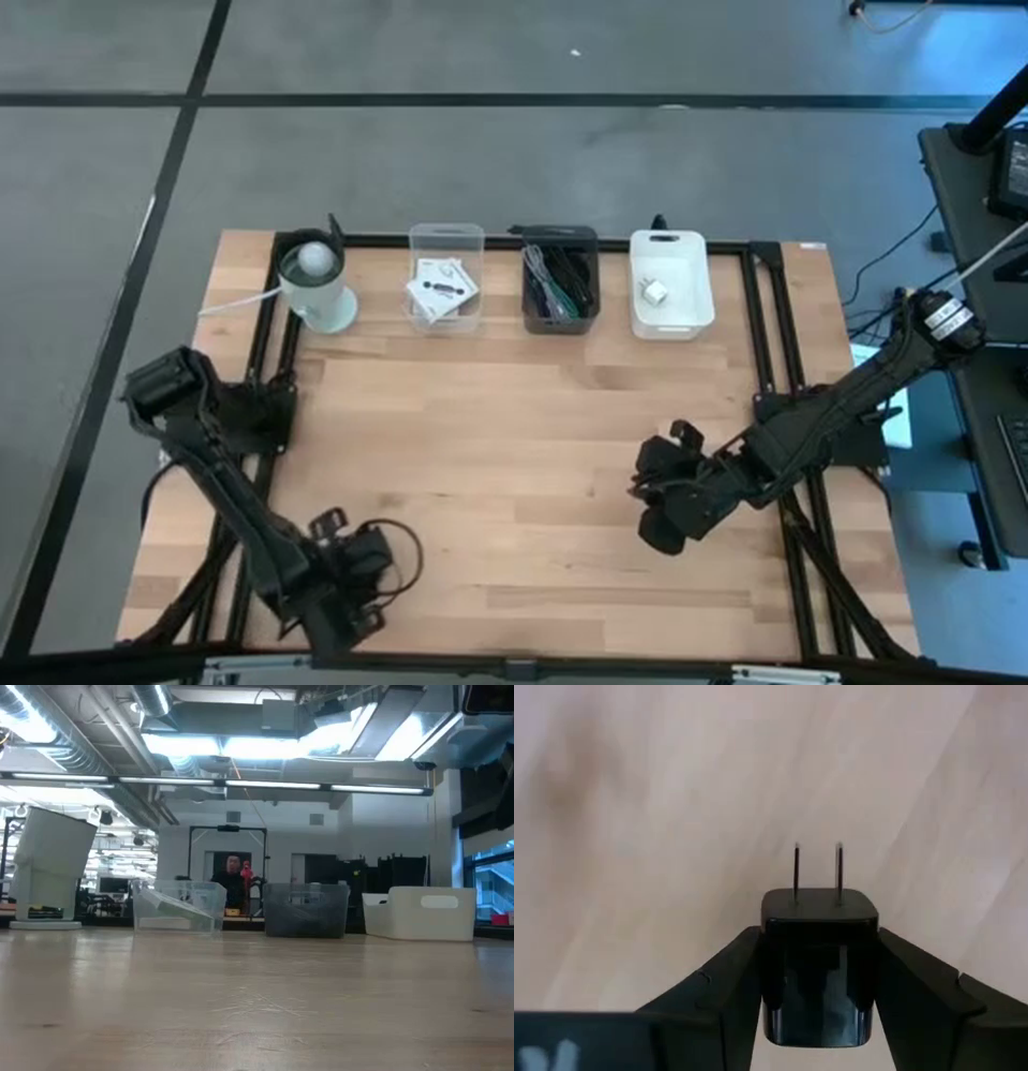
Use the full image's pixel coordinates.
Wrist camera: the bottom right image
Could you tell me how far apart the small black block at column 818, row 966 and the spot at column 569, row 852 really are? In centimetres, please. 10.6 centimetres
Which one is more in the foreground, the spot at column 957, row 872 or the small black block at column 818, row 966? The small black block at column 818, row 966
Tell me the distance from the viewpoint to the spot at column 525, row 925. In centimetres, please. 13.5 centimetres
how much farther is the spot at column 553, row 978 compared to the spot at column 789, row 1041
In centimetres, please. 4.1 centimetres
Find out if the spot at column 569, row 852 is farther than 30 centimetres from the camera Nope
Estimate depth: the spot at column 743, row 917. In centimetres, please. 13.8 centimetres
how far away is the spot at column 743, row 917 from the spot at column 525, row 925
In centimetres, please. 8.6 centimetres
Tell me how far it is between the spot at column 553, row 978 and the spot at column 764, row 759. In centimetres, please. 12.0 centimetres
